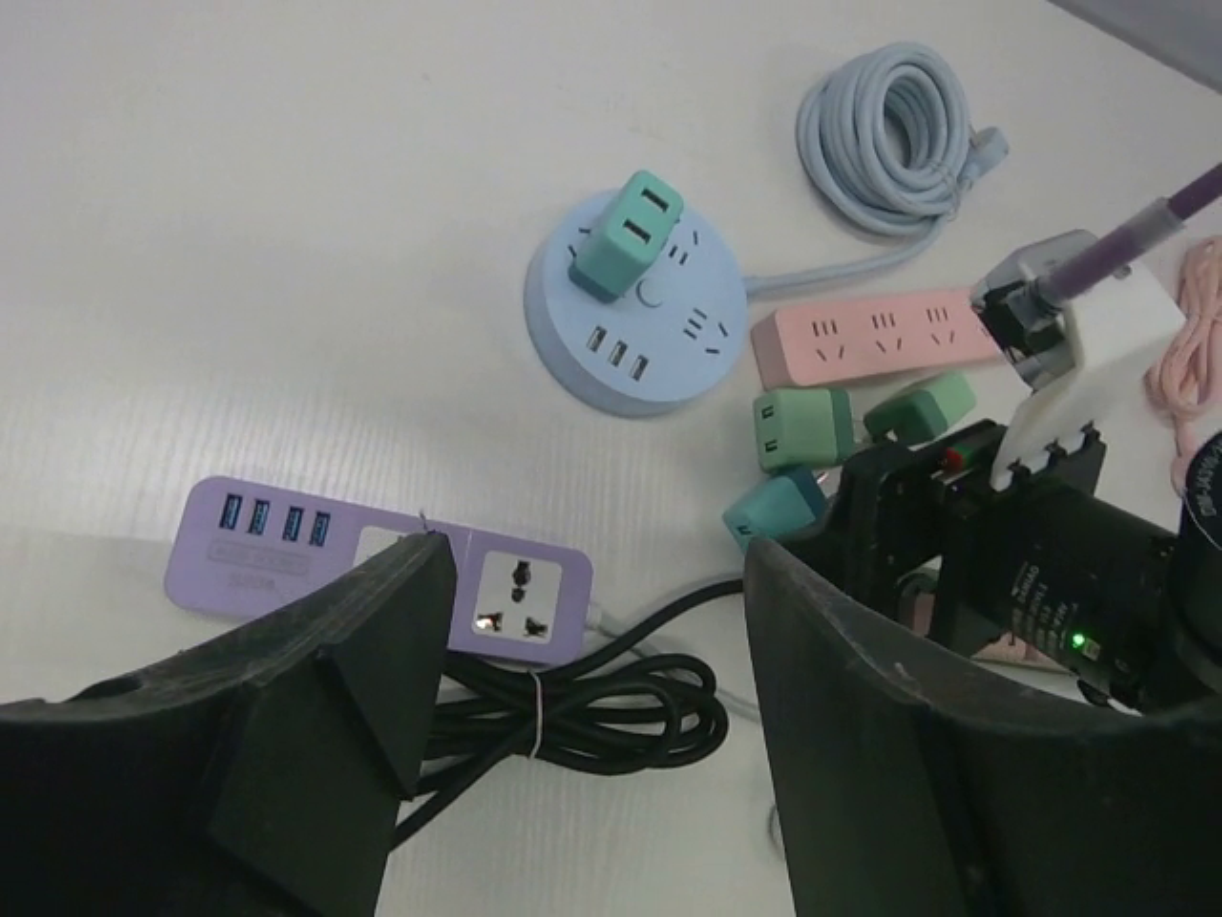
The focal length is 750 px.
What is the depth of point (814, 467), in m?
0.39
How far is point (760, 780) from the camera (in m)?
0.37
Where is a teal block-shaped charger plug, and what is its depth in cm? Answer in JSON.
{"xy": [930, 405], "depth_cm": 39.9}
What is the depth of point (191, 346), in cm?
30.1
